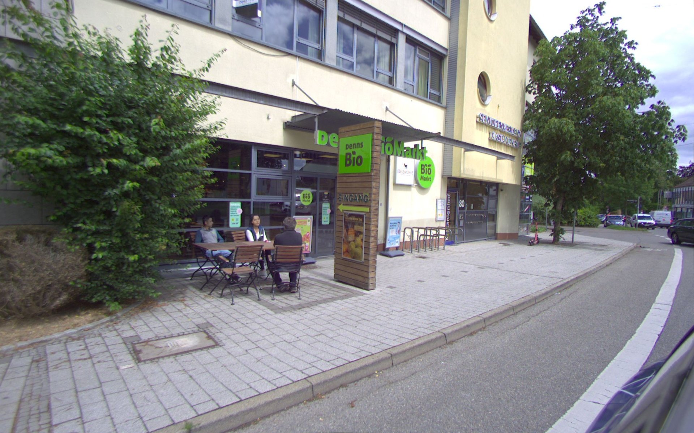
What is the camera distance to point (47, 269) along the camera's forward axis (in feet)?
13.3

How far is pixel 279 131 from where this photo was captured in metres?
8.92

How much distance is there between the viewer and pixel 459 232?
12618 mm

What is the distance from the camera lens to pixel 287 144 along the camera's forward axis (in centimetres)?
907

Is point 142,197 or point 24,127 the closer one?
point 24,127

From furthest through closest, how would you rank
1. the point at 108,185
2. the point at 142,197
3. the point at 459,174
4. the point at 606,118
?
the point at 606,118 > the point at 459,174 > the point at 142,197 > the point at 108,185

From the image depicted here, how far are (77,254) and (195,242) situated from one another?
6.56 feet

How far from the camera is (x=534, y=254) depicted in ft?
41.1

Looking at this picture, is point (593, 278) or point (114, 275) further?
point (593, 278)

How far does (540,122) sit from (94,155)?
1710 cm

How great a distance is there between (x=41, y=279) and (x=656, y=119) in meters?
18.7

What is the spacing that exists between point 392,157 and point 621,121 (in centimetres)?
1195

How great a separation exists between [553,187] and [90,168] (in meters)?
18.5

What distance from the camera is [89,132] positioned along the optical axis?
3.89 metres

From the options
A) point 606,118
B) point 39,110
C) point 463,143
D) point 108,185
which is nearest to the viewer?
point 39,110

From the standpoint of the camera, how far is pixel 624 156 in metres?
14.6

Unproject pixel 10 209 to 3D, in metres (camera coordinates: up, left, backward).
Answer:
(0.04, 4.92, -5.32)

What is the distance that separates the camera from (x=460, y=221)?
595 inches

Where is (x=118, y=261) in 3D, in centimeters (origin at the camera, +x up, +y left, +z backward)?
(-64, 303, -484)

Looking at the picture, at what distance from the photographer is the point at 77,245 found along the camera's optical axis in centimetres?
437

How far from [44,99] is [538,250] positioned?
588 inches

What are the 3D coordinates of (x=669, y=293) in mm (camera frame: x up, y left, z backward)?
(-1535, -6431, -7041)

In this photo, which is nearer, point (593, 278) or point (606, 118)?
point (593, 278)
